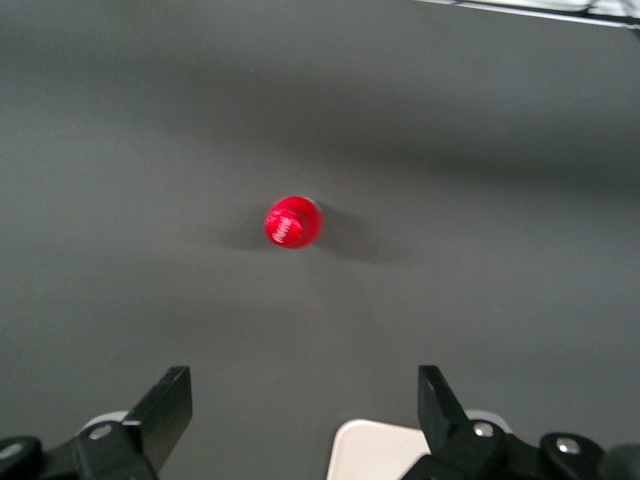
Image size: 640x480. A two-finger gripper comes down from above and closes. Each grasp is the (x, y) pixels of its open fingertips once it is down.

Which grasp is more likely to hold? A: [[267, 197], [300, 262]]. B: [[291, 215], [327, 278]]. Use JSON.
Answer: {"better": "A", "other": "finger_hits_object"}

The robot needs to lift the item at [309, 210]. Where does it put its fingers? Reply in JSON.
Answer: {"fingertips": [[276, 197], [308, 253]]}

